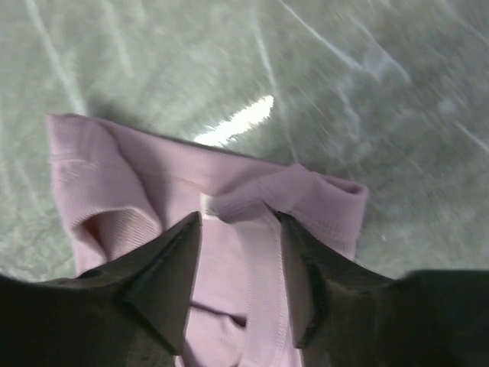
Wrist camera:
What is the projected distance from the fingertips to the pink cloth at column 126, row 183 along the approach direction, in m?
Something like 0.018 m.
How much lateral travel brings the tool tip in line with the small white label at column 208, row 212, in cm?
Best guess: 1.8 cm to the left.
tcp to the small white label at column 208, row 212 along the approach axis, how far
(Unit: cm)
It's 1.0 cm.
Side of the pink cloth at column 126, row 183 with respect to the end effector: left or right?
It's left for the pink cloth at column 126, row 183.
